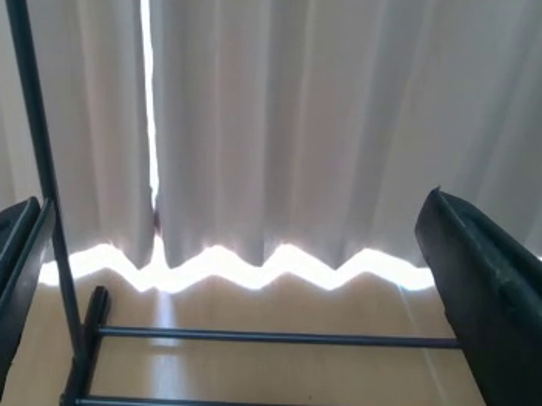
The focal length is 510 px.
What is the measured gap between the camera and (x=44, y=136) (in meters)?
0.583

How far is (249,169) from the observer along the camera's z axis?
38.14 inches

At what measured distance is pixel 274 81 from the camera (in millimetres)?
879

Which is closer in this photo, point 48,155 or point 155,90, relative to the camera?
point 48,155

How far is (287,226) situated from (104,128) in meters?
0.423

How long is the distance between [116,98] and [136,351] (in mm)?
462

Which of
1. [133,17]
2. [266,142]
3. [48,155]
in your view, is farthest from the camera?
[266,142]

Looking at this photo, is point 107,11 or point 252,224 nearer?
point 107,11

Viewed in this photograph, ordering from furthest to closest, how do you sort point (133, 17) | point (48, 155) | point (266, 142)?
point (266, 142), point (133, 17), point (48, 155)

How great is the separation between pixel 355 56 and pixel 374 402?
22.87 inches

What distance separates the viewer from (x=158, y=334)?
3.006ft

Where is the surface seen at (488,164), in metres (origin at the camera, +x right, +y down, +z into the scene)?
(0.399, -0.071, 1.016)

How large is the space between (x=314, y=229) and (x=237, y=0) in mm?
477

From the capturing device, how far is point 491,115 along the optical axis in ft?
3.129

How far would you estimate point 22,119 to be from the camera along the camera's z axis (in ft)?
2.868

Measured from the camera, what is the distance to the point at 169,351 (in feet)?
2.958

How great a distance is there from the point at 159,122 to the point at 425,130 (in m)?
0.482

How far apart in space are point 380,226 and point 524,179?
0.898ft

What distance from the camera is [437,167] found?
39.66 inches

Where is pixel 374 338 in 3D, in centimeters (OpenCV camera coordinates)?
(18.8, 25.4, 96.7)

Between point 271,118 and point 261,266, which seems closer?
point 271,118

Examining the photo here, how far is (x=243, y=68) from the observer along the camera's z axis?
87.1 cm

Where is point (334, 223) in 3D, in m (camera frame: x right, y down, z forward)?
(0.121, 0.040, 1.051)
